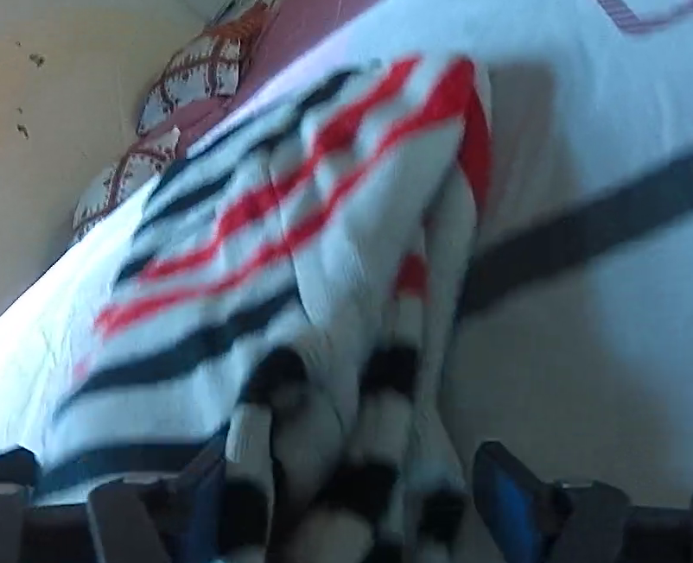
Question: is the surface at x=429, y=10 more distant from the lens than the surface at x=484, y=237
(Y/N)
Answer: Y

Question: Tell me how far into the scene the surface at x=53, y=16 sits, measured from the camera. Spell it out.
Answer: seventy-four inches

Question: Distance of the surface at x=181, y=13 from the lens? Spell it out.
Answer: one hundred inches

